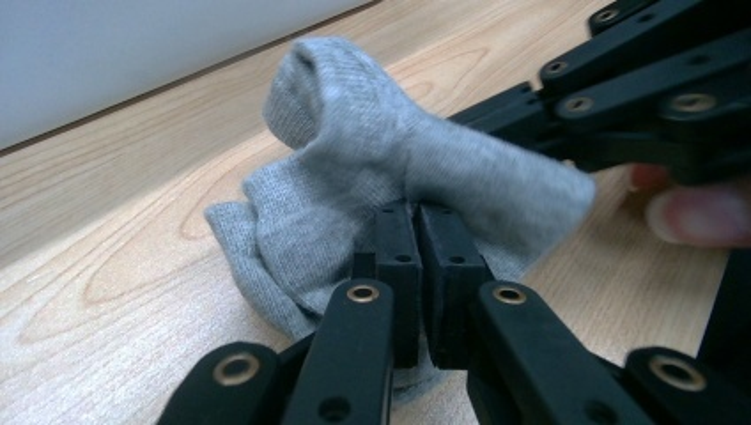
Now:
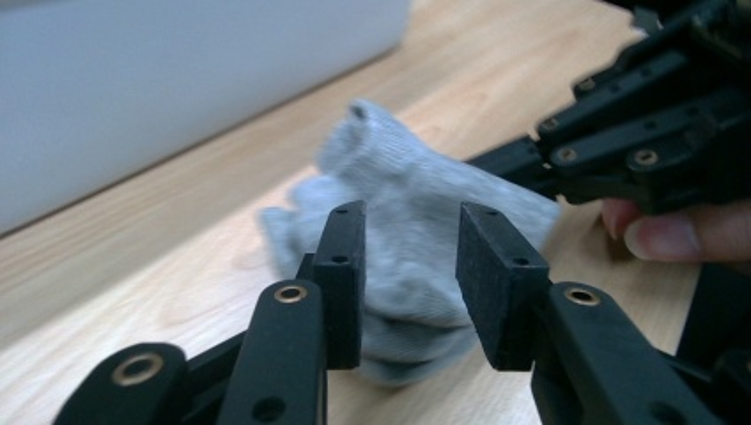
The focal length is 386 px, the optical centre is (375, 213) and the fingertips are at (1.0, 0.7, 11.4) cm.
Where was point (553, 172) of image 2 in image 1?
[559, 129]
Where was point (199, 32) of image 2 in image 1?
out of view
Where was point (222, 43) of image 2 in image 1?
out of view
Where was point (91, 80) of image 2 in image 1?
out of view
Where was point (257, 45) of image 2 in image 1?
out of view
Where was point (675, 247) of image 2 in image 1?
[714, 227]
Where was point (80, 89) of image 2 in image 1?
out of view
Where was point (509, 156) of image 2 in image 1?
[502, 109]
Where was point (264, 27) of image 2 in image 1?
out of view
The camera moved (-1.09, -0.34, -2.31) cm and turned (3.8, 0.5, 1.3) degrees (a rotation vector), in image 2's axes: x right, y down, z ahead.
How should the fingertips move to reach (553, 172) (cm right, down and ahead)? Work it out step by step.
Same point in image 1: (559, 129)
Lens distortion: small
With the camera's turn undone = (559, 129) rotated by (-3.8, -0.5, -1.3) degrees = (551, 152)
Shift in y = 152 - 172 = -20 px
Pixels from centre = 152 - 213 = -61 px
Depth = (focal length * move down - pixels from centre * move ahead) / shift = (386 * (-0.34) - (-61) * (-2.31)) / (-20) = (-131.24 - 140.91) / (-20) = -272.15 / (-20) = 13.6 cm
Right of the camera = (x - centre x) * depth / focal length = (553 - 375) * 13.6 / 386 = 6.3 cm
Down from the camera = (y - centre y) * depth / focal length = (172 - 213) * 13.6 / 386 = -1.4 cm
Offset = (right, down, depth) - fingertips = (6.3, -1.4, 13.6) - (1.0, 0.7, 11.4) = (5.3, -2.1, 2.2) cm
Is that point where the fingertips would close? no
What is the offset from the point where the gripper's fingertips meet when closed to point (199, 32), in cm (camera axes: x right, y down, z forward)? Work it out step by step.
Same point in image 1: out of view, so can't triangulate
Depth ~ 14.4 cm
Right of the camera = (x - centre x) * depth / focal length = (199 - 375) * 14.4 / 386 = -6.6 cm
Down from the camera = (y - centre y) * depth / focal length = (32 - 213) * 14.4 / 386 = -6.8 cm
Offset = (right, down, depth) - fingertips = (-6.6, -6.8, 14.4) - (1.0, 0.7, 11.4) = (-7.6, -7.5, 3.0) cm
Is that point where the fingertips would close? no
